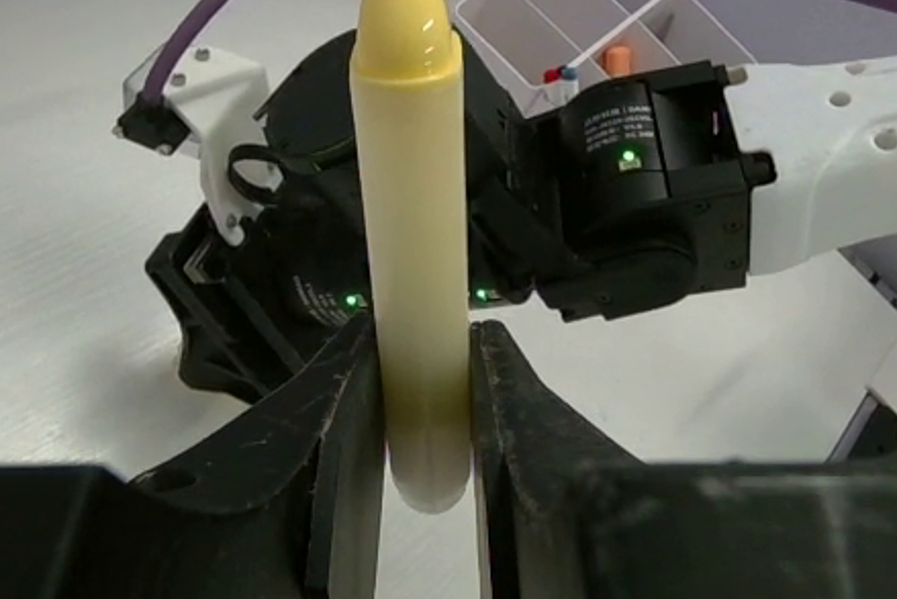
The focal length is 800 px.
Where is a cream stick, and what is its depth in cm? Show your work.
Location: (413, 152)
Edge pixels: (361, 175), (465, 172)
Apparent size = √((465 − 361)² + (175 − 172)²) = 104 px
True size ≈ 1.4 cm
Depth = focal length × true size ÷ apparent size = 800 × 1.4 ÷ 104 = 10.8 cm
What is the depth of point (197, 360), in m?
0.39
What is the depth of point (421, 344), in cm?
12.0
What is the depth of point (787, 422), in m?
0.61
